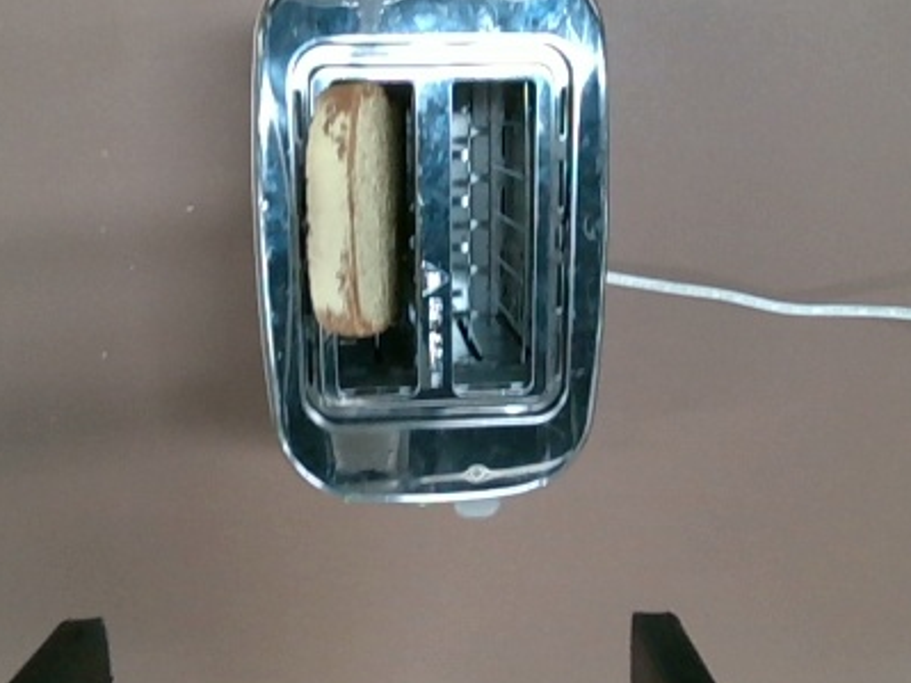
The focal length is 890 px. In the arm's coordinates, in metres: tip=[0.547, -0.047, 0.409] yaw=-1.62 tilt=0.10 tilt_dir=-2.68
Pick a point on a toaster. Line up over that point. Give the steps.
Toaster: pixel (430, 442)
Where the gripper would land: (373, 271)
Gap right in the picture ≈ 0.024 m
Gap up in the picture ≈ -0.049 m
Picture right, in the arm's axes = (cos(yaw), sin(yaw)) = (cos(-1.62), sin(-1.62)) = (-0.049, -0.999)
Picture up, in the arm's axes = (-sin(yaw), cos(yaw)) = (0.999, -0.049)
Move = gap right · picture right + gap up · picture up = 0.024 · (-0.049, -0.999) + (-0.049) · (0.999, -0.049) = (-0.050, -0.022) m
Target = tip + move = (0.547, -0.047) + (-0.050, -0.022) = (0.497, -0.069) m
Distance to move = √((-0.050)² + (-0.022)²) = 0.055 m
Lined up before moving (within 0.02 m)? 0.055 ≥ 0.02, so no
